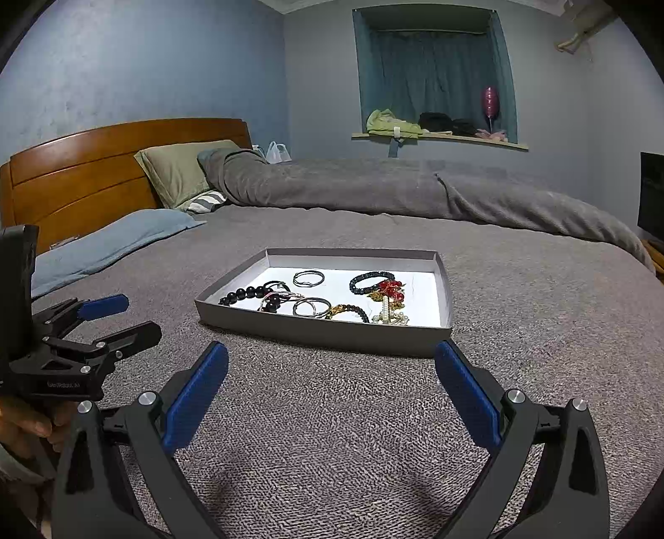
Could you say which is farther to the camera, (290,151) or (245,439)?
(290,151)

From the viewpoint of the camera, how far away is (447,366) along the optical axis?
3.70 inches

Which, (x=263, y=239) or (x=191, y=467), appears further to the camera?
(x=263, y=239)

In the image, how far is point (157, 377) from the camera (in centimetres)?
19.8

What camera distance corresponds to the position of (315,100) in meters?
2.117

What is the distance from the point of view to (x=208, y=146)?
1.229 m

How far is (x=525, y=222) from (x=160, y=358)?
2.751 ft

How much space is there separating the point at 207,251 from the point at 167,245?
0.654 feet

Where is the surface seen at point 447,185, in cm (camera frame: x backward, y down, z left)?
(-67.8, -24.9, -34.0)

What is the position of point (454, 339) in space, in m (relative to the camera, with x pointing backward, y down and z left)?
(-0.236, 0.071, -0.125)

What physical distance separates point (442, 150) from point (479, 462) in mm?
2322

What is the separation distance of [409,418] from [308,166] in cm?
128.9

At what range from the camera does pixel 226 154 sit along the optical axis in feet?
3.683

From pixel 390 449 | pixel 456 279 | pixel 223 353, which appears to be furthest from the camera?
pixel 456 279

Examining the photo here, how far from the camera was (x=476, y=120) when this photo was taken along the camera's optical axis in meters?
2.098

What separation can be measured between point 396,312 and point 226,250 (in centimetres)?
42.9

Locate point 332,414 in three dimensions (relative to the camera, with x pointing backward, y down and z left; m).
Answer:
(-0.171, 0.108, -0.001)

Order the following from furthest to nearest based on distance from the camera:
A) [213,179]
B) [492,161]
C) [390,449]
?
[492,161] → [213,179] → [390,449]

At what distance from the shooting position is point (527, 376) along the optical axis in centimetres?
16.6

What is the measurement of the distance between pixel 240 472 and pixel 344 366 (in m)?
0.128

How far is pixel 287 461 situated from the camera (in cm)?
13.3

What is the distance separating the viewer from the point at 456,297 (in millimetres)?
307
